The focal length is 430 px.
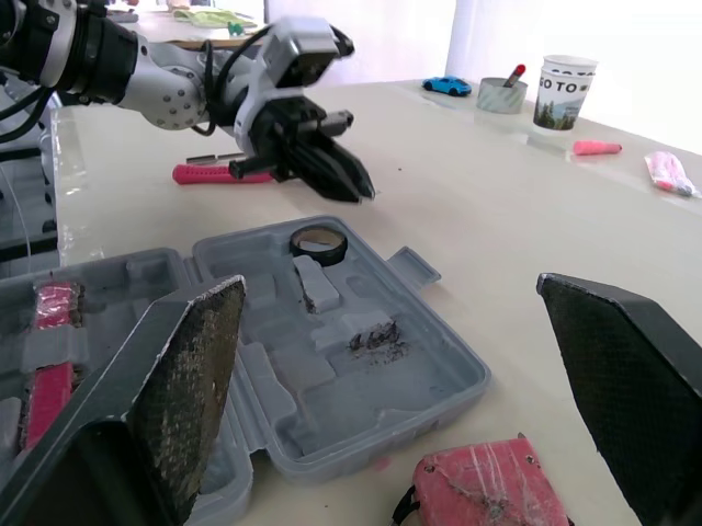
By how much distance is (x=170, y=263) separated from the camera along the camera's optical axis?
0.28 meters

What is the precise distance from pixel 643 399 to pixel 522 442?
0.499 ft

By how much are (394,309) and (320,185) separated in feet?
0.36

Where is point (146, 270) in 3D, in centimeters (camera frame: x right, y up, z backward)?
(-14.2, -0.4, -28.6)

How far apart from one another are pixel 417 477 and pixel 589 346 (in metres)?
0.13

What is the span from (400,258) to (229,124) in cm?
17.8

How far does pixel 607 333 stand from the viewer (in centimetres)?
7.4

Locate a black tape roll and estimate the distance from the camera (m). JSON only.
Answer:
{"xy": [318, 239], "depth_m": 0.321}

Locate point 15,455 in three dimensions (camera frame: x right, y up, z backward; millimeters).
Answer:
(-153, -86, -187)

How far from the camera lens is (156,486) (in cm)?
5.9

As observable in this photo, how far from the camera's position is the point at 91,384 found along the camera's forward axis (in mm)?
58

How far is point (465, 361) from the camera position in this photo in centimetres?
23.9

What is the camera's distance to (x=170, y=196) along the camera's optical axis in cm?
42.1

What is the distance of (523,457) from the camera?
7.59 inches

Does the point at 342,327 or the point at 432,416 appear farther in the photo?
the point at 342,327

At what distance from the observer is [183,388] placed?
0.07 meters

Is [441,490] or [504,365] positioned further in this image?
[504,365]

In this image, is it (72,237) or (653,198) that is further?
(653,198)
